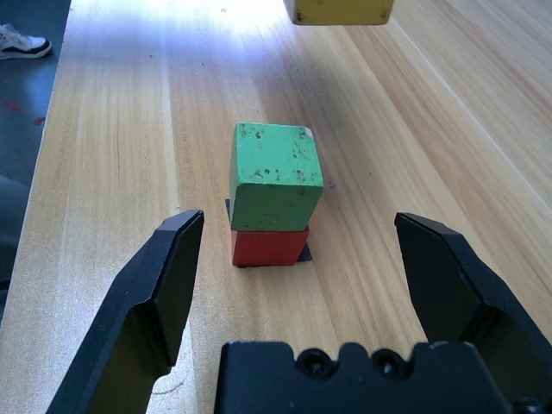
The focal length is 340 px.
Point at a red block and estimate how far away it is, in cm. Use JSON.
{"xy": [268, 247], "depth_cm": 19.6}
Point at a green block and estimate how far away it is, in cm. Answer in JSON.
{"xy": [273, 176], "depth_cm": 15.3}
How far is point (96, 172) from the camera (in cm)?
23.5
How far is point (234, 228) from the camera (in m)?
0.178
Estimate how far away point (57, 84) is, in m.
0.280
